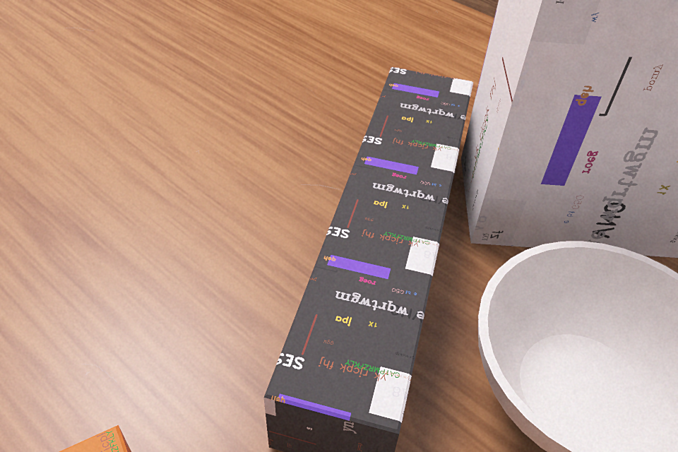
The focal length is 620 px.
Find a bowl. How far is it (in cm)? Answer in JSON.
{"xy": [584, 347], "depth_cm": 23.2}
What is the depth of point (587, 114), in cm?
21.9
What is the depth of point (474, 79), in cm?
36.1
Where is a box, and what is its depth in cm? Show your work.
Pixel: (371, 277)
Endpoints: (319, 254), (431, 278)
Apparent size = sqrt((431 - 319)**2 + (278 - 254)**2) = 115 px
True size ~ 4.0 cm
Depth = focal length * true size / apparent size = 620 * 4.0 / 115 = 21.6 cm
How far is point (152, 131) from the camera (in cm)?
31.7
